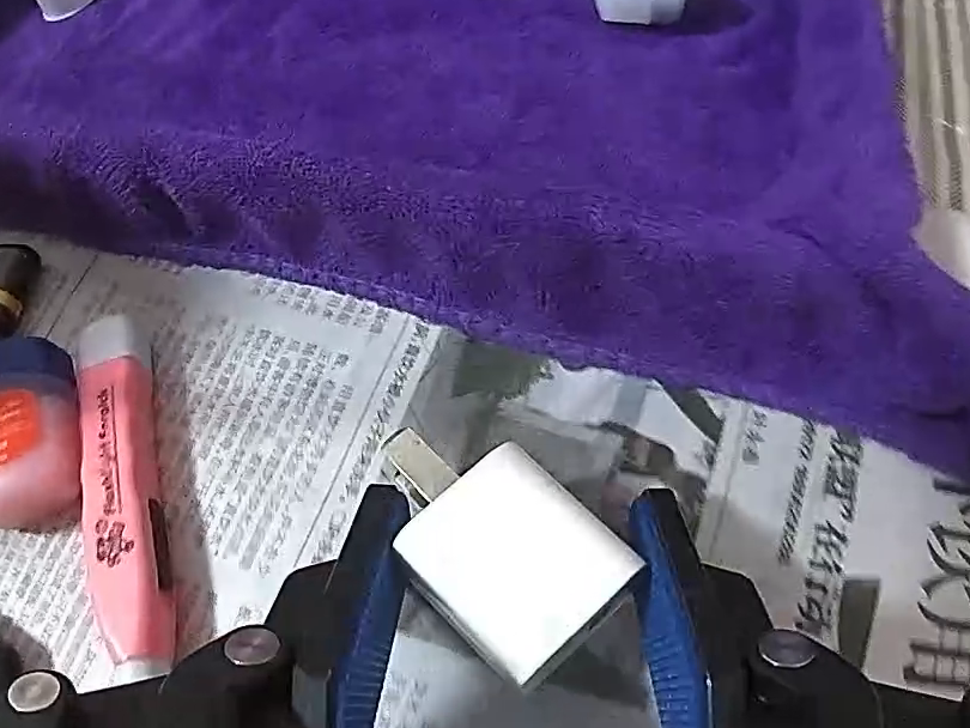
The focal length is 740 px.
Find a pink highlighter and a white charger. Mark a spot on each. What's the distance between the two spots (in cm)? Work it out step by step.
Pink highlighter: pixel (122, 519), depth ~ 12.1 cm
White charger: pixel (502, 551), depth ~ 10.5 cm
Offset in the image plane ~ 7.2 cm
Depth offset = 12.1 - 10.5 = 1.6 cm
Distance = sqrt(offset in the image plane**2 + depth offset**2) = sqrt(7.2**2 + 1.6**2) = 7.4 cm
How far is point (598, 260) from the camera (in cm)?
11.9
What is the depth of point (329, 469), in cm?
13.7
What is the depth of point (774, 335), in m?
0.119
